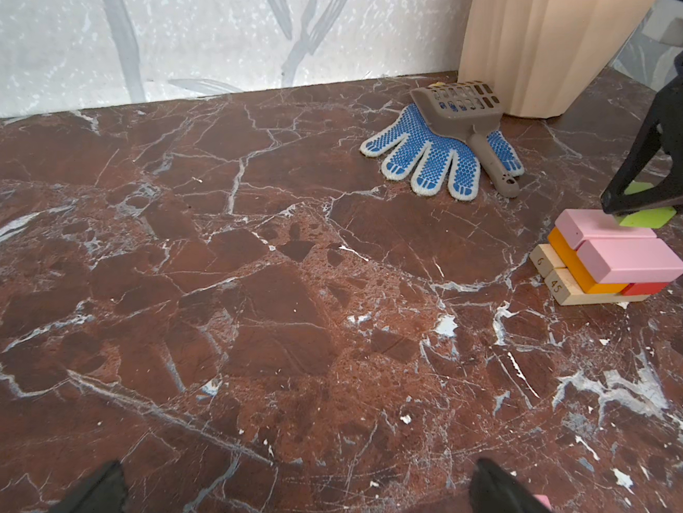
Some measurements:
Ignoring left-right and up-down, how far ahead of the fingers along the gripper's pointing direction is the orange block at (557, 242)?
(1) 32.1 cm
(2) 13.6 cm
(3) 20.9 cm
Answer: (3)
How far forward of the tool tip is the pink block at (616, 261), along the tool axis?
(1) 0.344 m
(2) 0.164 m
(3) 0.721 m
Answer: (2)
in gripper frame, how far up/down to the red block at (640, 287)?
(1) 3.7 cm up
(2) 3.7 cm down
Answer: (2)
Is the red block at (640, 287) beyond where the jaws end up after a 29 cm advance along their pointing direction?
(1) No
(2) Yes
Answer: (1)
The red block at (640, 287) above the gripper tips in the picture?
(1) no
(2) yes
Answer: (2)
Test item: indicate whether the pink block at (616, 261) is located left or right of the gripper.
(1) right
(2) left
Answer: (1)
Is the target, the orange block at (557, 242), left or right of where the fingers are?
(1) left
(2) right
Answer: (2)
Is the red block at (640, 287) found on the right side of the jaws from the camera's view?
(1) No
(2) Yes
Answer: (2)
